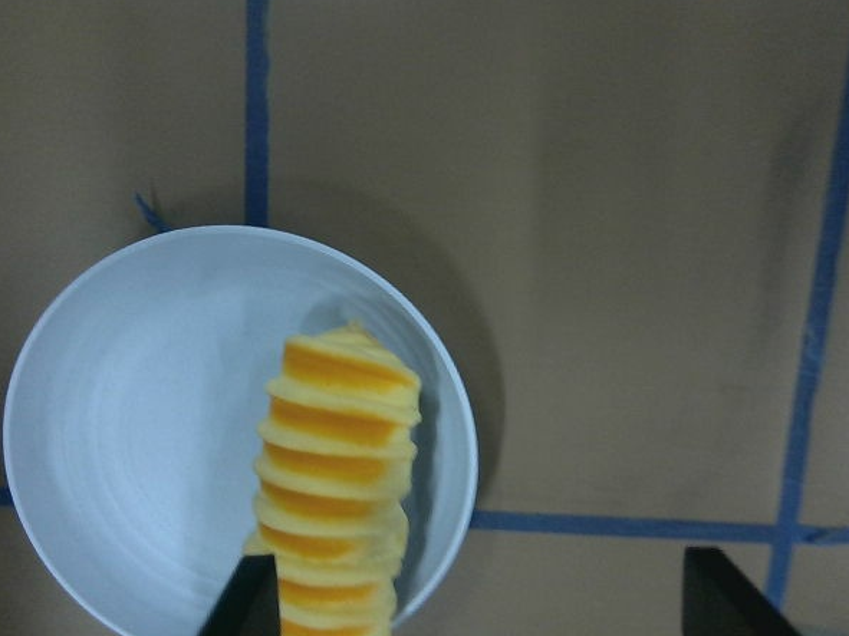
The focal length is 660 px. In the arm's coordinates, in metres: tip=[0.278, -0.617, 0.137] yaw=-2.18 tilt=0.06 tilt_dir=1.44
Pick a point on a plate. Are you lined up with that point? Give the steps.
Plate: pixel (138, 398)
Going straight down, the gripper lands at: (471, 437)
Error right in the image ≈ -0.150 m
Error up in the image ≈ 0.011 m
Image right, in the arm's axes = (cos(yaw), sin(yaw)) = (cos(-2.18), sin(-2.18)) = (-0.572, -0.820)
Image up, in the arm's axes = (-sin(yaw), cos(yaw)) = (0.820, -0.572)
Move = error right × image right + error up × image up = -0.150 × (-0.572, -0.820) + 0.011 × (0.820, -0.572) = (0.095, 0.117) m
Target = tip + move = (0.278, -0.617) + (0.095, 0.117) = (0.373, -0.500) m
Length of the move = √(0.095² + 0.117²) = 0.151 m
Lined up (within 0.02 m)? 0.151 ≥ 0.02, so no
